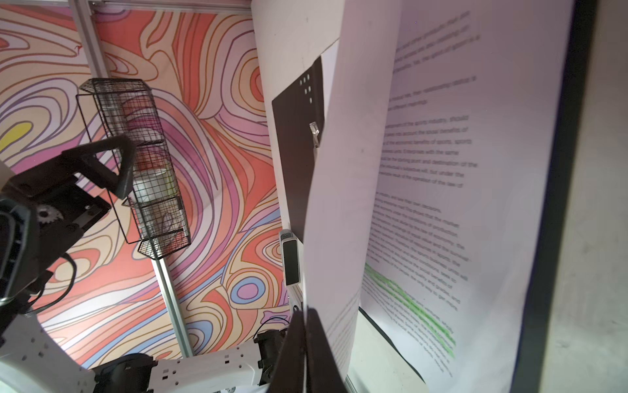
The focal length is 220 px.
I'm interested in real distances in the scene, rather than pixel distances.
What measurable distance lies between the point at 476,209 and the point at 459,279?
49mm

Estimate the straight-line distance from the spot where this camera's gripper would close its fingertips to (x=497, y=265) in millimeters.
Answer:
118

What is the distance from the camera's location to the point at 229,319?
774 mm

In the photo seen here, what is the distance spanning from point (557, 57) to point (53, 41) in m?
0.810

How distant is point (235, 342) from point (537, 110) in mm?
951

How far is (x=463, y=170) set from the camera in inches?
5.24

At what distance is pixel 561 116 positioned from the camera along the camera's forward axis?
92mm

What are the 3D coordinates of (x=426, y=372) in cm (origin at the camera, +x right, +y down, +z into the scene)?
(11.1, 14.8, 19.6)

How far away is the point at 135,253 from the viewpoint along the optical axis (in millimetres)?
631

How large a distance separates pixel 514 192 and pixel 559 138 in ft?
0.091

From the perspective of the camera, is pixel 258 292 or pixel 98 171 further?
pixel 258 292

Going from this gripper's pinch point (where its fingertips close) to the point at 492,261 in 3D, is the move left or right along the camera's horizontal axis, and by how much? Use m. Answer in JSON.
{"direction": "right", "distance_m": 0.112}

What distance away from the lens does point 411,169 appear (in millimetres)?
170

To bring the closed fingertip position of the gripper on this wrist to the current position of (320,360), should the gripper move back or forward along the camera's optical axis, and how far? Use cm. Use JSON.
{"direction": "back", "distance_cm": 2.9}

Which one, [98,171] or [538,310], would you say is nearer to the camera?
[538,310]

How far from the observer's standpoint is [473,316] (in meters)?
0.145

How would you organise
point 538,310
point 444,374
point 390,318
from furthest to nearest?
point 390,318 → point 444,374 → point 538,310

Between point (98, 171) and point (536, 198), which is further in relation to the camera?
point (98, 171)

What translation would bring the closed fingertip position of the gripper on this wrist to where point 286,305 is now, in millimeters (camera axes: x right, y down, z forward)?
(-60, 345, 750)

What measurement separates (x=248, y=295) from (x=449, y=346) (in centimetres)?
72.0

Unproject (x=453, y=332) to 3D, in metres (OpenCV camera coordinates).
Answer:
(0.111, 0.094, 0.161)

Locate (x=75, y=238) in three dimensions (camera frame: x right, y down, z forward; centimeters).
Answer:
(-21.3, 3.8, 20.6)

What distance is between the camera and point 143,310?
0.668m

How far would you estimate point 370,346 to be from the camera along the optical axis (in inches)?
11.54

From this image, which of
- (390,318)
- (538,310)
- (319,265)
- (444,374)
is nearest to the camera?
(319,265)

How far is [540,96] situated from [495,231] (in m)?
0.066

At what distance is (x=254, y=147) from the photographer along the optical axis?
685 mm
